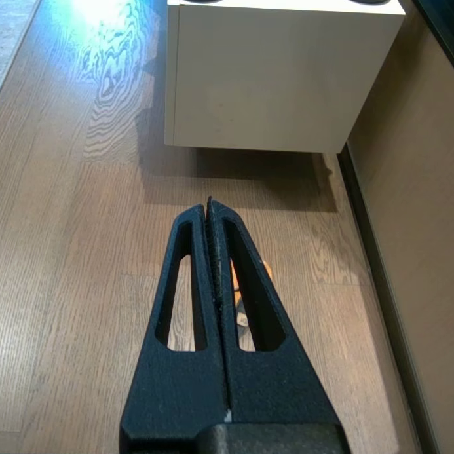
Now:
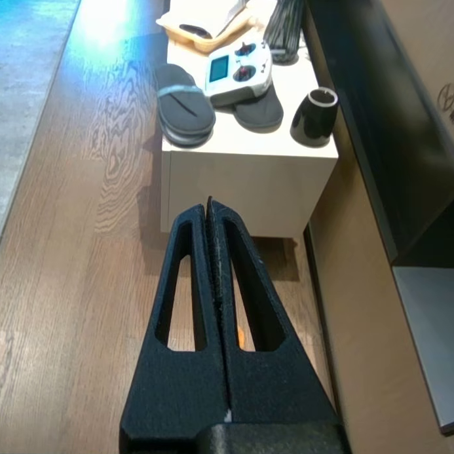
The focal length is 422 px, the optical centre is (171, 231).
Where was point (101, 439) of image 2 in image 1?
[86, 399]
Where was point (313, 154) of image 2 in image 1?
[370, 11]
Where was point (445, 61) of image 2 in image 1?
out of view
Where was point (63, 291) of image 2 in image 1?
[41, 220]
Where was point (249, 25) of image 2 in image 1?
out of view
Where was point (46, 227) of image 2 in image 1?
[24, 150]
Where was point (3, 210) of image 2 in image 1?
out of view
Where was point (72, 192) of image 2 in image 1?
[56, 114]
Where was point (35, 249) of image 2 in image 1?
[8, 175]
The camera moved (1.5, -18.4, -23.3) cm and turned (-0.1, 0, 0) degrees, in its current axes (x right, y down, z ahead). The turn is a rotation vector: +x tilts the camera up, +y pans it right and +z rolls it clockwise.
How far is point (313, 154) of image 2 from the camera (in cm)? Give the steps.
In image 1: (370, 11)
Lens distortion: small
Corrected for the turn = (370, 11) rotated by (0.1, 0, 0) degrees = (370, 10)
Shift in y = 10 − 154 = -144 px
Pixels from centre = 10 − 231 = -221 px
Depth = (focal length × move down − pixels from centre × move ahead) / shift = (422 × (-18.4) − (-221) × (-23.3)) / (-144) = (-7764.8 − 5149.3) / (-144) = -12914.1 / (-144) = 89.7 cm
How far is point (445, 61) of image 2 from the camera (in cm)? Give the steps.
In image 1: out of view, so can't triangulate
Depth by eye ≈ 66.0 cm
